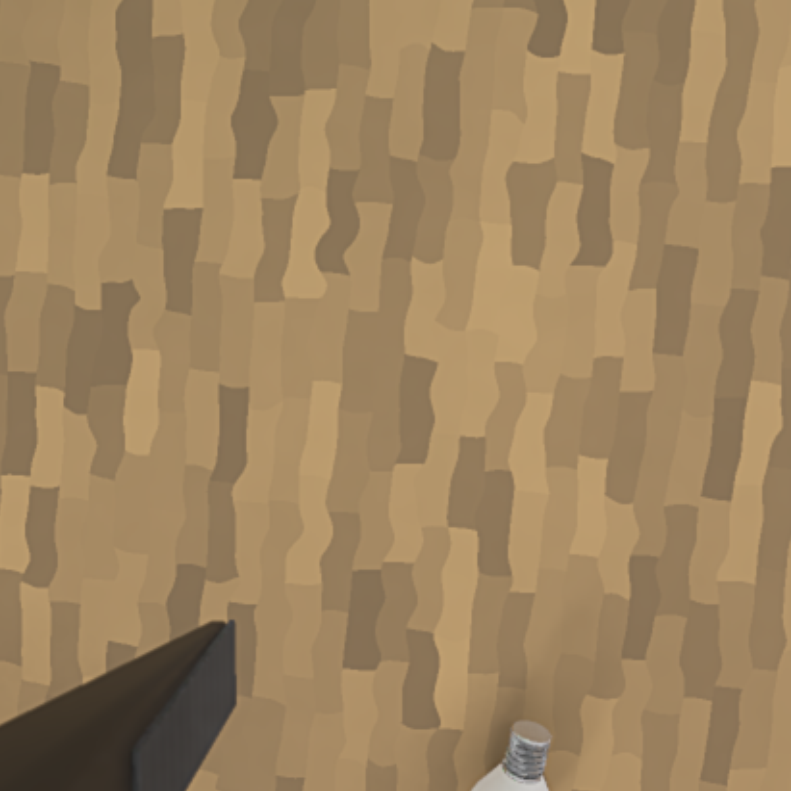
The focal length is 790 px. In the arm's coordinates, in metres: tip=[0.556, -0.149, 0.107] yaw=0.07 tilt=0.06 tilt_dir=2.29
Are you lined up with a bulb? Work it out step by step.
Bulb: at (514, 782)
Where the gripper would land: (528, 501)
Gap right in the picture ≈ -0.002 m
Gap up in the picture ≈ -0.074 m
Picture right, in the arm's axes = (cos(yaw), sin(yaw)) = (cos(0.07), sin(0.07)) = (0.998, 0.070)
Picture up, in the arm's axes = (-sin(yaw), cos(yaw)) = (-0.070, 0.998)
Move = gap right * picture right + gap up * picture up = -0.002 * (0.998, 0.070) + (-0.074) * (-0.070, 0.998) = (0.003, -0.074) m
Goal = tip + move = (0.556, -0.149) + (0.003, -0.074) = (0.559, -0.223) m
Distance to move = sqrt(0.003^2 + (-0.074)^2) = 0.074 m
Lined up (within 0.02 m)? 0.074 >= 0.02, so no
